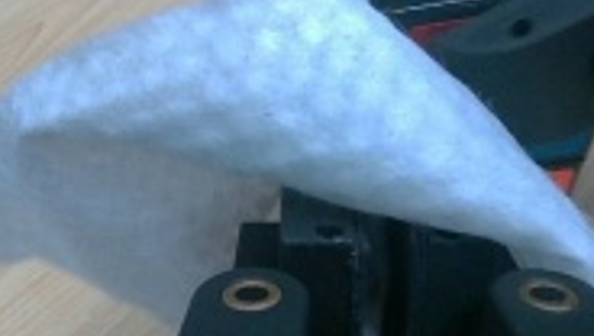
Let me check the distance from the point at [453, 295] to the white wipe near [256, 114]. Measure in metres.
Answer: 0.030 m.
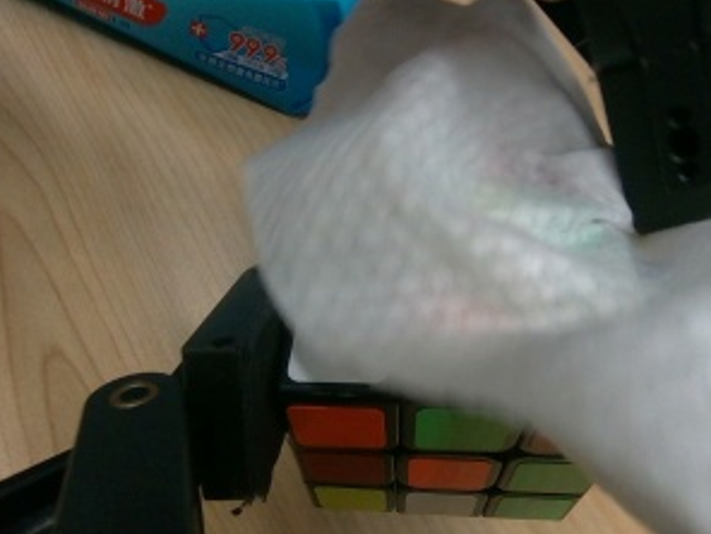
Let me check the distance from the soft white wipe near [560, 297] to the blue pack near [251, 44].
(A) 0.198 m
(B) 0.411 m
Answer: A
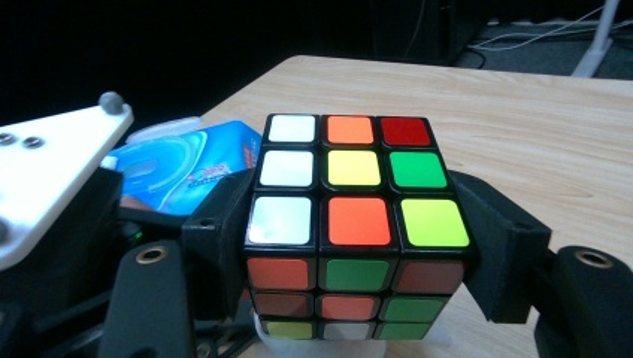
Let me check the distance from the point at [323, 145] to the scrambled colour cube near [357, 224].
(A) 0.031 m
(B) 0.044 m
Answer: A
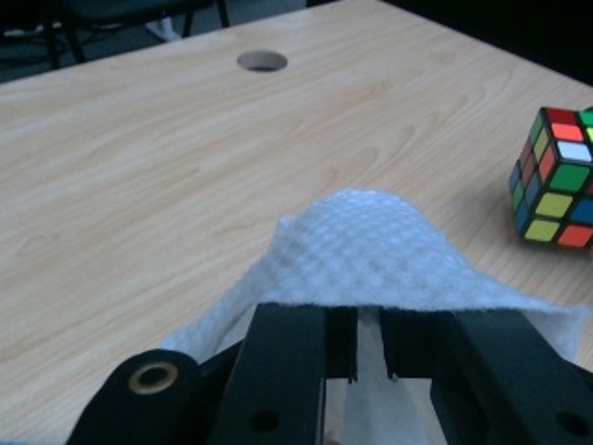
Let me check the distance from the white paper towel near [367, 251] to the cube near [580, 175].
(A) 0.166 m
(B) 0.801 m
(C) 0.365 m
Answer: A
